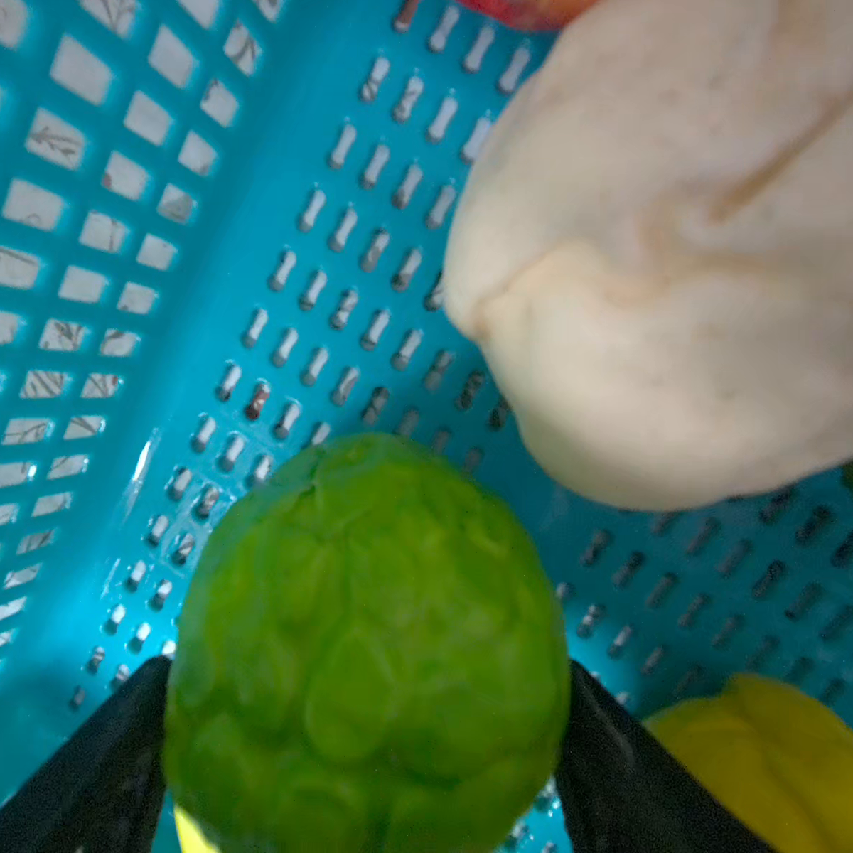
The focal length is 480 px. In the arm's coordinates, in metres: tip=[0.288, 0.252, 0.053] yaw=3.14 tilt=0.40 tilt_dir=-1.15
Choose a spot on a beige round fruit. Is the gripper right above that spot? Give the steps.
Beige round fruit: pixel (721, 258)
Going straight down, the gripper lands at: (358, 687)
Error right in the picture ~ 0.043 m
Error up in the picture ~ 0.070 m
Picture right, in the arm's axes = (cos(yaw), sin(yaw)) = (cos(3.14), sin(3.14)) = (-1.000, 0.002)
Picture up, in the arm's axes = (-sin(yaw), cos(yaw)) = (-0.002, -1.000)
Move = error right * picture right + error up * picture up = 0.043 * (-1.000, 0.002) + 0.070 * (-0.002, -1.000) = (-0.043, -0.070) m
Target = tip + move = (0.288, 0.252) + (-0.043, -0.070) = (0.245, 0.182) m
Distance to move = sqrt((-0.043)**2 + (-0.070)**2) = 0.082 m
Lined up (within 0.02 m)? 0.082 >= 0.02, so no
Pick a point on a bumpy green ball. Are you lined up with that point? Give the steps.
Bumpy green ball: pixel (365, 642)
Going straight down, the gripper lands at: (358, 687)
Error right in the picture ~ 0.005 m
Error up in the picture ~ 0.023 m
Picture right, in the arm's axes = (cos(yaw), sin(yaw)) = (cos(3.14), sin(3.14)) = (-1.000, 0.002)
Picture up, in the arm's axes = (-sin(yaw), cos(yaw)) = (-0.002, -1.000)
Move = error right * picture right + error up * picture up = 0.005 * (-1.000, 0.002) + 0.023 * (-0.002, -1.000) = (-0.005, -0.023) m
Target = tip + move = (0.288, 0.252) + (-0.005, -0.023) = (0.283, 0.229) m
Distance to move = sqrt((-0.005)**2 + (-0.023)**2) = 0.024 m
Lined up (within 0.02 m)? 0.024 >= 0.02, so no
